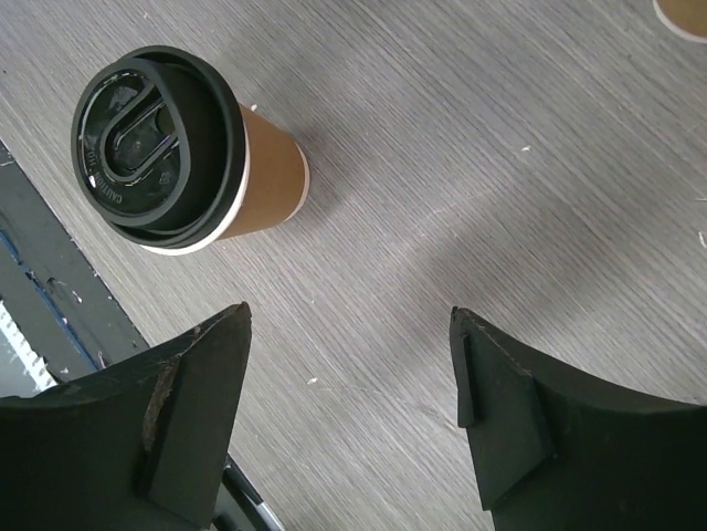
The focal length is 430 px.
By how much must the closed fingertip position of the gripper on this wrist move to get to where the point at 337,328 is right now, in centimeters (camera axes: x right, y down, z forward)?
(-0.9, 2.3, 13.2)

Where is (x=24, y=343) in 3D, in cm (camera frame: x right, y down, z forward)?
(-29.4, 7.0, 38.1)

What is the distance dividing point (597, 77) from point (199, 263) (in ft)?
0.891

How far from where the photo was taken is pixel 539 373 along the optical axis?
0.287 feet

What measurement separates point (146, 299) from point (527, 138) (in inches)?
11.39

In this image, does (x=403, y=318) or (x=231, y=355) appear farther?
(x=403, y=318)

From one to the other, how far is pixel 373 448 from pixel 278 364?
0.084 meters

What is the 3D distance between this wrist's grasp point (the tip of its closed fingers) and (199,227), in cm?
8.3

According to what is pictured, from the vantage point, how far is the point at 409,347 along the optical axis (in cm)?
26.6

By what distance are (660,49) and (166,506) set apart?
272mm

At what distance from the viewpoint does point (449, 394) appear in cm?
26.1

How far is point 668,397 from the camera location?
22.2cm

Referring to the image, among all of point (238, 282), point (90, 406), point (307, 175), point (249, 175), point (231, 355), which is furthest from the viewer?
point (238, 282)

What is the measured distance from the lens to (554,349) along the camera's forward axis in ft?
0.783

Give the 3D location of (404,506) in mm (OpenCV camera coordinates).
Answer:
(32, 155, 277)

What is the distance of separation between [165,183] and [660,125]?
0.236 m

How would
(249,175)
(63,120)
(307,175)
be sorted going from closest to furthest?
(249,175) < (307,175) < (63,120)

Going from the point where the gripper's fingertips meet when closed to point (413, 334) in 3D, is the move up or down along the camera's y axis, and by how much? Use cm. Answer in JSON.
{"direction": "down", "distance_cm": 2.5}

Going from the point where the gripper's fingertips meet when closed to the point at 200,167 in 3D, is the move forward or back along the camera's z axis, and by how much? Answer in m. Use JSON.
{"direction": "forward", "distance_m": 0.027}

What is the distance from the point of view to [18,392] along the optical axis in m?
0.391

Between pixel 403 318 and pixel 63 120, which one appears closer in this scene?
pixel 403 318

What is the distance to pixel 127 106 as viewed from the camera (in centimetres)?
18.1

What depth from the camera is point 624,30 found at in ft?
0.701

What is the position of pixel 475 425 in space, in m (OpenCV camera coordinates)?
(0.032, 0.043, 0.116)

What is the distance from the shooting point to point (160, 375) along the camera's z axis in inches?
3.34

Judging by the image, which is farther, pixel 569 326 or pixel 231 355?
pixel 569 326

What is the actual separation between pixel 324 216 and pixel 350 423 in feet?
0.447
